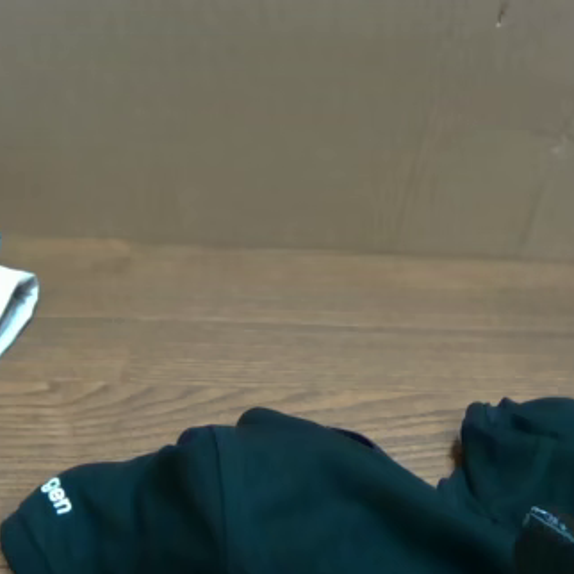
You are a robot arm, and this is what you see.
**Is the tool tip left of the white logo? Write 1 for yes and 0 for no.**
0

**For alignment with the black cloth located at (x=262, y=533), what lateral step should the arm take, in millimetres? Just the number. Use signs: + is left.**
-7

**If the gripper moves 300 mm in the direction it points, is it still short of the white logo, or not? Write 1 for yes and 0 for no.**
0

**Robot self-check: advance 50 mm in gripper direction; still short of the black cloth? Write 1 for yes and 0 for no.**
1

